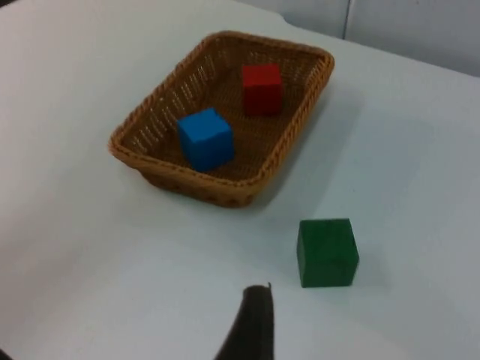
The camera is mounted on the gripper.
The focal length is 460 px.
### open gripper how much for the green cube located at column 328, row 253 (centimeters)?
5.9 centimeters

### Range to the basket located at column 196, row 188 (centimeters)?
50.1 centimeters

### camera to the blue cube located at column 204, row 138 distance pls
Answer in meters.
0.519 meters

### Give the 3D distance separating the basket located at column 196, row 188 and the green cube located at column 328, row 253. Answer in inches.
6.5 inches

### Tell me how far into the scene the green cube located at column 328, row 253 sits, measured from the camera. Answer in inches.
16.5 inches

